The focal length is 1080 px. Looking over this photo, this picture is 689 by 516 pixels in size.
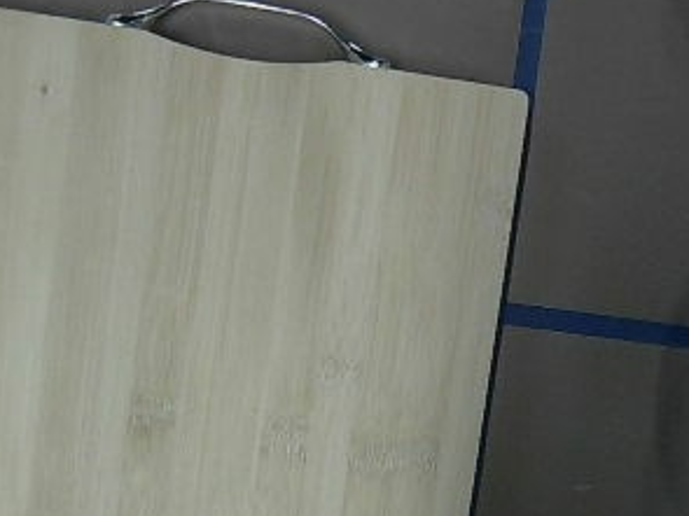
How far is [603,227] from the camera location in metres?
0.471

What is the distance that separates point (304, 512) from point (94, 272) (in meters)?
0.136

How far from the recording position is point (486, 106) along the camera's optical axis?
0.464 meters

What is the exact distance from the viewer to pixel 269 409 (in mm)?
472

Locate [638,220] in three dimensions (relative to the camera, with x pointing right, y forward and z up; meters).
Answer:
(0.129, 0.470, 0.017)

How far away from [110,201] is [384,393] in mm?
140

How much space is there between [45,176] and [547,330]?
223mm

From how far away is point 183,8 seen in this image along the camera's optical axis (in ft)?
1.583

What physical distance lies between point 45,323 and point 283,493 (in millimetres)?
124

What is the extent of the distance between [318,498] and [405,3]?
0.711 feet

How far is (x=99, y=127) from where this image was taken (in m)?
0.476

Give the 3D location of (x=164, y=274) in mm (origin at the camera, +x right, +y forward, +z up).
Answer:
(-76, 475, -8)

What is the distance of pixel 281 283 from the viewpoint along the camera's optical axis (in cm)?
47.1

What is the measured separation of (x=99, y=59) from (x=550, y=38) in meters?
0.189

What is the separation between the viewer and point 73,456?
0.480 meters

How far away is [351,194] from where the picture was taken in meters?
0.468

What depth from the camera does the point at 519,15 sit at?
0.472 metres

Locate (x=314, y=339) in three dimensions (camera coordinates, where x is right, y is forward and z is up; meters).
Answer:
(-0.013, 0.470, -0.035)
